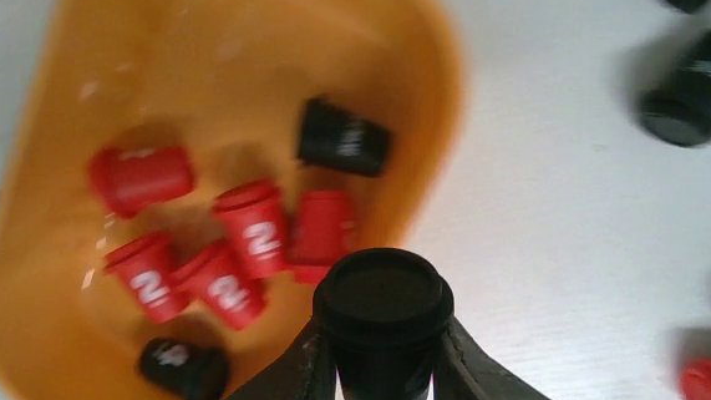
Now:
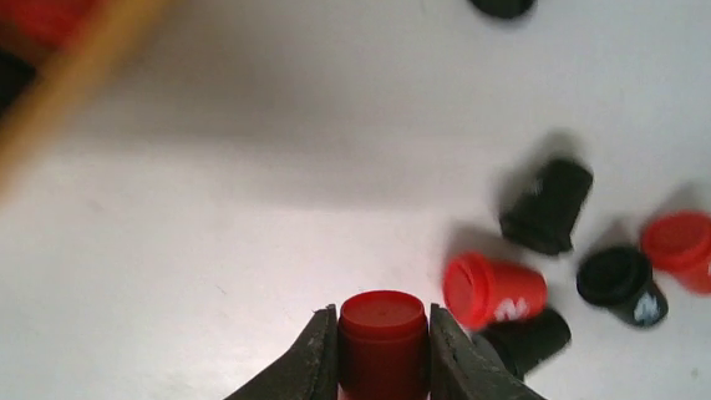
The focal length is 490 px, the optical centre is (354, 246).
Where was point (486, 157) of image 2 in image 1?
[700, 263]
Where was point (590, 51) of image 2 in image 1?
out of view
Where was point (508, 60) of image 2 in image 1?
[702, 167]
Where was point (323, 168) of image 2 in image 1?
[536, 311]
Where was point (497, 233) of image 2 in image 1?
out of view
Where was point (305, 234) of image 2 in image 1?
[532, 369]
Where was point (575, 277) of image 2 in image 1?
out of view
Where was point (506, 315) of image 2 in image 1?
out of view
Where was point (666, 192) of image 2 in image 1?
out of view
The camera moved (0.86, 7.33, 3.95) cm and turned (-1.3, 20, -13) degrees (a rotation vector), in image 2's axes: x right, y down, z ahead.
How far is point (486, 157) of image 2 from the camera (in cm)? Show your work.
Match in image 1: (700, 263)
Lens distortion: small
Without the rotation = (700, 263) rotated by (1.3, -20, 13) degrees = (479, 298)
Shift in y = 298 − 157 = 141 px
Pixels from centre = 298 − 246 = 52 px
Depth = (focal length × move down − pixels from centre × move ahead) / shift = (490 × 7.33 − 52 × 3.95) / 141 = (3591.7 − 205.4) / 141 = 3386.3 / 141 = 24.0 cm
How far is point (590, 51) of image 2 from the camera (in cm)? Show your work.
Match in image 1: out of view, so can't triangulate
Depth by eye ≈ 23.4 cm
